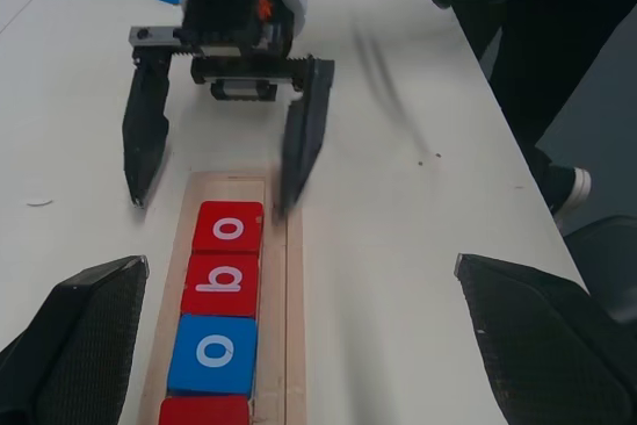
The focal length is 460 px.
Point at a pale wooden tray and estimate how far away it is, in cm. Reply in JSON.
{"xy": [280, 400], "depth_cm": 16.5}
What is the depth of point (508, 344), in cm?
8.2
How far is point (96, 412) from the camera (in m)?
0.073
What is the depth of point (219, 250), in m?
0.189
